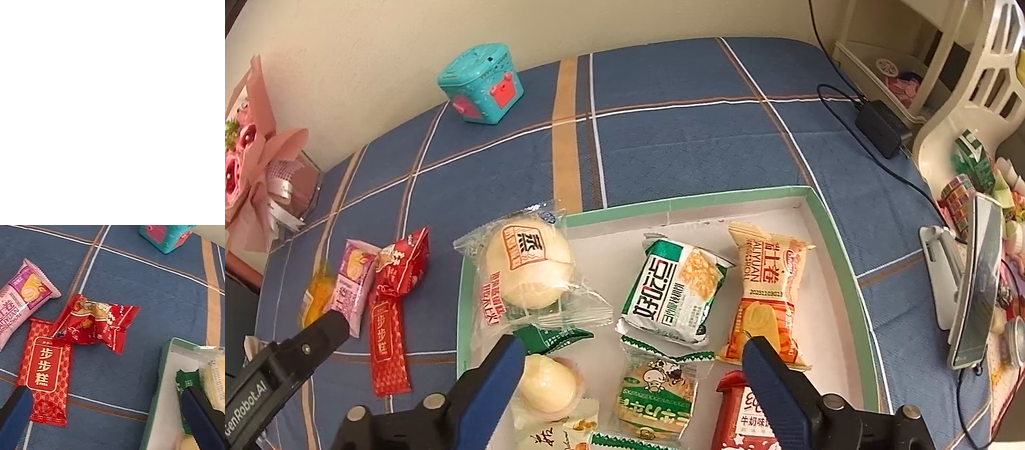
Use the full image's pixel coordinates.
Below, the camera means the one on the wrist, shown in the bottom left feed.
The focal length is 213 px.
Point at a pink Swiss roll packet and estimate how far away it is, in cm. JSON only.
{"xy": [15, 305], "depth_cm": 22.0}
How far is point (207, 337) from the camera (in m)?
0.29
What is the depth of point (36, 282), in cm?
23.9
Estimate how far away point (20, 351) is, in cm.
23.1
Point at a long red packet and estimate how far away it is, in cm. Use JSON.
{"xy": [46, 371], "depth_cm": 21.9}
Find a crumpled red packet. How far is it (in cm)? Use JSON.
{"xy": [96, 322], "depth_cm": 21.8}
